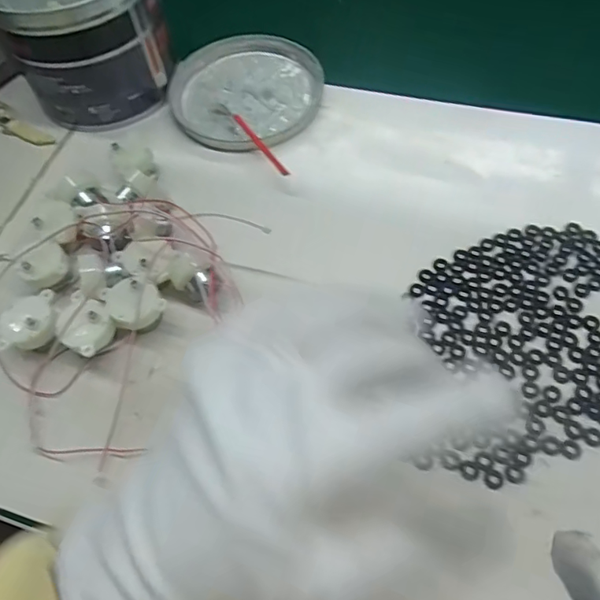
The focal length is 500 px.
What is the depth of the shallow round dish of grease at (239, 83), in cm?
43.6
